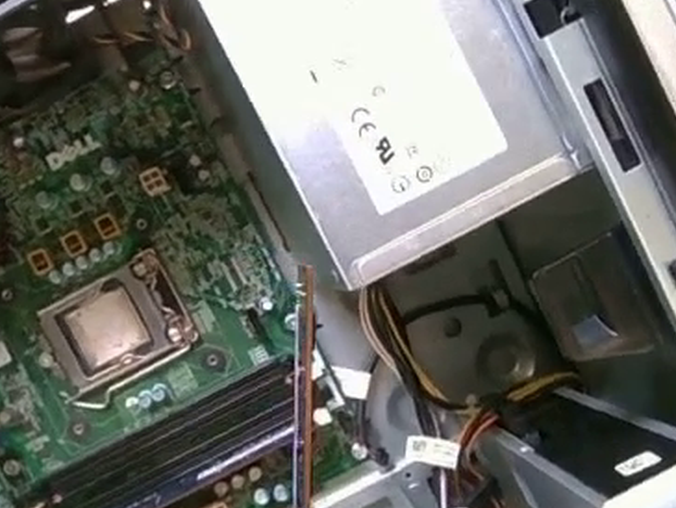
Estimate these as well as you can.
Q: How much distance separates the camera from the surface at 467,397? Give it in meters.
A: 0.355
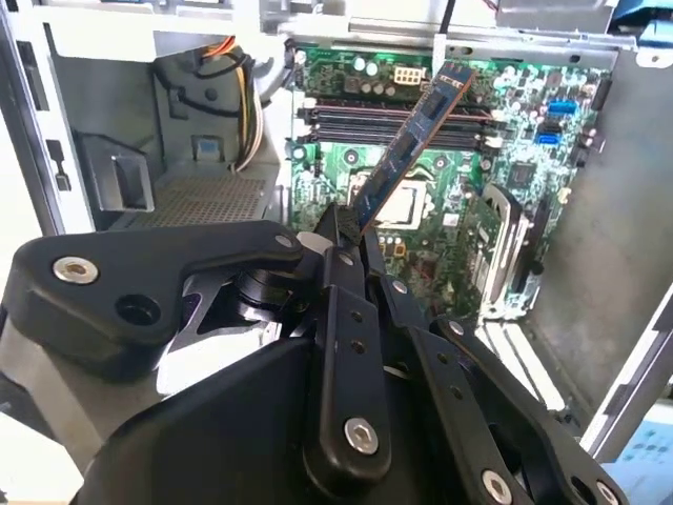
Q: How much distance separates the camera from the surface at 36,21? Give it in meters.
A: 0.164
